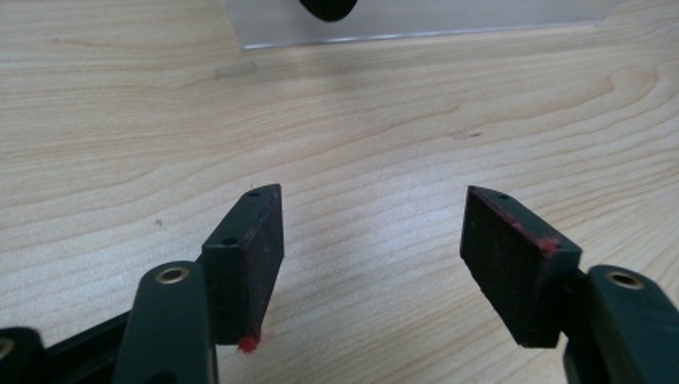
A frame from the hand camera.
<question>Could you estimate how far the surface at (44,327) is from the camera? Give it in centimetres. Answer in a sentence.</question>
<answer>From the lens, the surface at (44,327) is about 13.6 centimetres away.</answer>
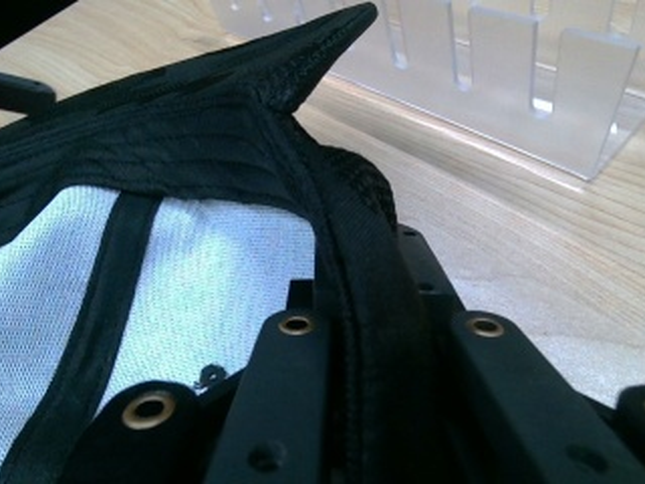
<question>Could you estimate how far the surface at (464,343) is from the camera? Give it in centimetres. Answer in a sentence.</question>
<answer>From the lens, the surface at (464,343) is about 7.0 centimetres away.</answer>
